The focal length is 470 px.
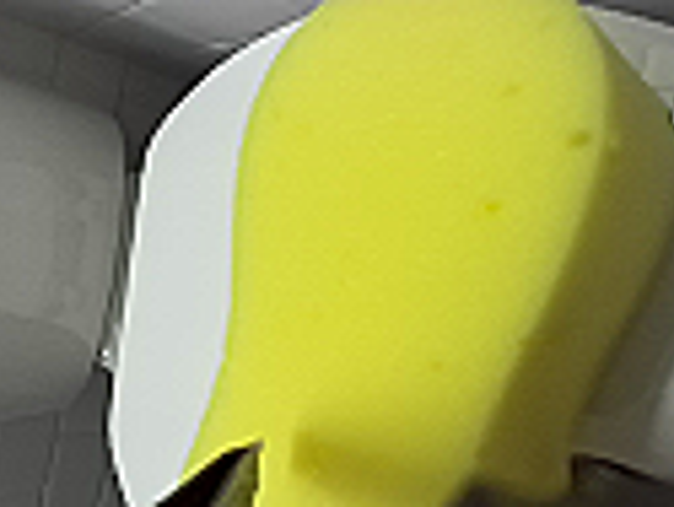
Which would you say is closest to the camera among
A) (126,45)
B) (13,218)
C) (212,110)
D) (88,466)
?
(212,110)

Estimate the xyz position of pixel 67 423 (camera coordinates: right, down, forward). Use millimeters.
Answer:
(-379, 239, 653)

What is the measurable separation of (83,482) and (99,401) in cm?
12.9

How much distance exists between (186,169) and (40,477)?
578 mm

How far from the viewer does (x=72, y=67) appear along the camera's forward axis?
0.56 meters

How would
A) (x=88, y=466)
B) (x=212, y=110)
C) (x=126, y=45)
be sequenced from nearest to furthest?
(x=212, y=110), (x=126, y=45), (x=88, y=466)

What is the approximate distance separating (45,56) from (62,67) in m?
0.02

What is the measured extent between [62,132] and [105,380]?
1.258 ft

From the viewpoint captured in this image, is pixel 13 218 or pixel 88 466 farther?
pixel 88 466

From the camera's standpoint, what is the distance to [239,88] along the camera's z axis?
28.8 cm

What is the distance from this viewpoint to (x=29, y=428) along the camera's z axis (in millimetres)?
622

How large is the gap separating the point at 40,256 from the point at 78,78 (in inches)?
10.10

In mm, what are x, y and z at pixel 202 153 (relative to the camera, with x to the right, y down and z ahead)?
(-90, -67, 314)

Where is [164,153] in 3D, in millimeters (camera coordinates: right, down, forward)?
(-130, -75, 355)

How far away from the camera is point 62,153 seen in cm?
44.5

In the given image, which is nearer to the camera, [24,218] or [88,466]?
[24,218]

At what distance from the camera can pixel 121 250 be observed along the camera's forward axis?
486 mm

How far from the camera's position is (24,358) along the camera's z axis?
0.45 m

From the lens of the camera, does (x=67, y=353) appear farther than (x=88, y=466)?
No

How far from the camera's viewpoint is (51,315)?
450 mm

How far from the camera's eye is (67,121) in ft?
1.51

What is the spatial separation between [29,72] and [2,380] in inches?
13.50

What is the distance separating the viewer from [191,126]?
1.077 ft
